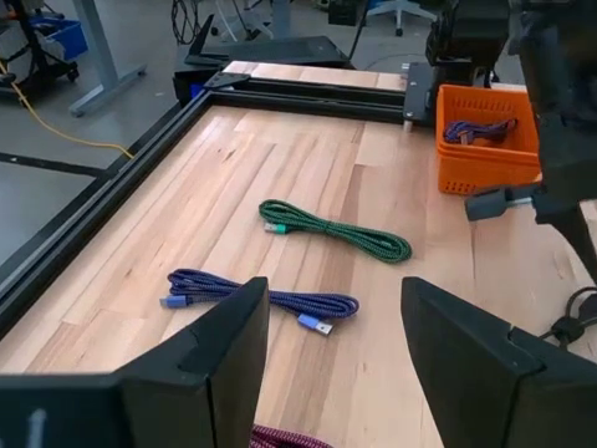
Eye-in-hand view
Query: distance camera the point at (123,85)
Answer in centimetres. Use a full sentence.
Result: The point at (123,85) sits 294.4 cm from the camera.
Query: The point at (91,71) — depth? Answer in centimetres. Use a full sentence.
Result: The distance from the camera to the point at (91,71) is 313.1 cm.
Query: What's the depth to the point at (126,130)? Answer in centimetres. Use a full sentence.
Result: Along the camera's viewing axis, the point at (126,130) is 246.8 cm out.
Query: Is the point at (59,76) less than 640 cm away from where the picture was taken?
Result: Yes
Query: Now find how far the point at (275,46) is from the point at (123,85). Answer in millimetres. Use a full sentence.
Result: Between the point at (123,85) and the point at (275,46), the distance is 2043 mm.
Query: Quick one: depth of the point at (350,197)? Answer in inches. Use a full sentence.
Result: Measured from the camera, the point at (350,197) is 18.6 in away.
